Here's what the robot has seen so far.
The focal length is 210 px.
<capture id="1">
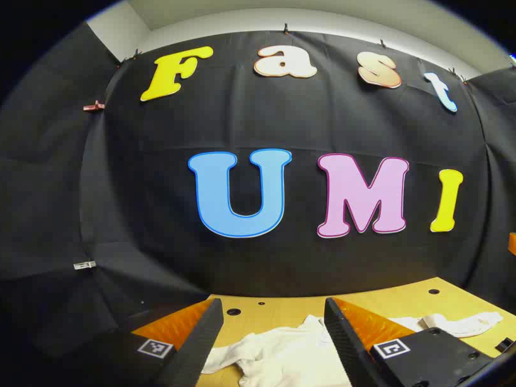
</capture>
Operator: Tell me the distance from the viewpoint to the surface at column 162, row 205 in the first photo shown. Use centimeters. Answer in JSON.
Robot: {"value_cm": 68.8}
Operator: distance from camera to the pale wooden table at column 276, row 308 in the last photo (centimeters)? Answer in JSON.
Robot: {"value_cm": 66.3}
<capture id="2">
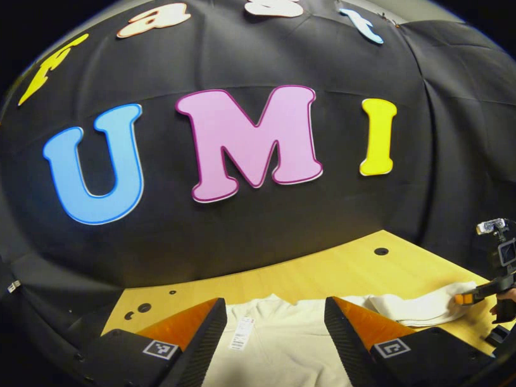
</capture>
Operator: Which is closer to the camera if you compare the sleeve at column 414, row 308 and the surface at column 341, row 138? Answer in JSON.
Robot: {"value": "sleeve at column 414, row 308"}
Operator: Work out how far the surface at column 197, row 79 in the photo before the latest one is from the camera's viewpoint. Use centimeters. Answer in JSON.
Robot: {"value_cm": 66.6}
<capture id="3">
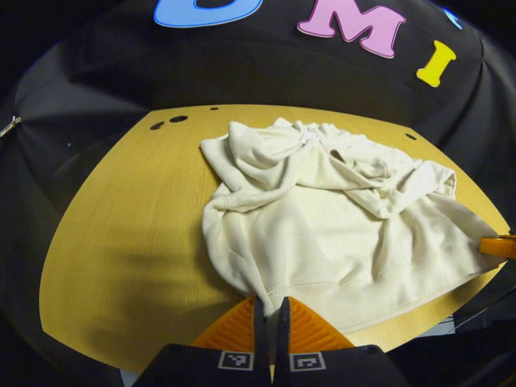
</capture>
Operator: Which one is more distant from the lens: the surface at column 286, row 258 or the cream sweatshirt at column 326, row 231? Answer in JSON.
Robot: {"value": "cream sweatshirt at column 326, row 231"}
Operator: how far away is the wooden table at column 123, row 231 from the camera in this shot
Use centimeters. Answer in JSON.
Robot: {"value_cm": 23.5}
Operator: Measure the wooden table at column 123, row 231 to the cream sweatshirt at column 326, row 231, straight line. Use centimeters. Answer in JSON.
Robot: {"value_cm": 27.5}
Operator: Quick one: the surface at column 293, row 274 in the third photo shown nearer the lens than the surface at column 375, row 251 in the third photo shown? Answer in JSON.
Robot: {"value": true}
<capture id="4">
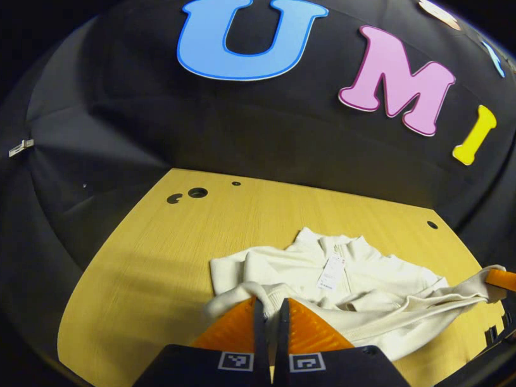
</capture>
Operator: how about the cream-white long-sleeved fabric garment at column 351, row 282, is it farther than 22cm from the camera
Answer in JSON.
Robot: {"value": true}
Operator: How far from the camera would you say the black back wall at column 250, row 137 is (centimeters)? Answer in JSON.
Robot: {"value_cm": 46.0}
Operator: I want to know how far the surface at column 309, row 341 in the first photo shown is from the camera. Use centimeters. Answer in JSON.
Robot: {"value_cm": 42.5}
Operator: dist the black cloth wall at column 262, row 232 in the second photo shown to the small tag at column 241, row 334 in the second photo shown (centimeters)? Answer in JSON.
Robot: {"value_cm": 33.6}
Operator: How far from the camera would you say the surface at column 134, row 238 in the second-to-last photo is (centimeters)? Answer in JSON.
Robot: {"value_cm": 22.9}
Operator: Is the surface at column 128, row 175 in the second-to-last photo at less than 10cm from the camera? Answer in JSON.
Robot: {"value": false}
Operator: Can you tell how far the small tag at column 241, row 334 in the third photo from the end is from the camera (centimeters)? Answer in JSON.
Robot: {"value_cm": 37.2}
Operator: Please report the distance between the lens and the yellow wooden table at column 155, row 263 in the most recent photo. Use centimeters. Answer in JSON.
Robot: {"value_cm": 33.1}
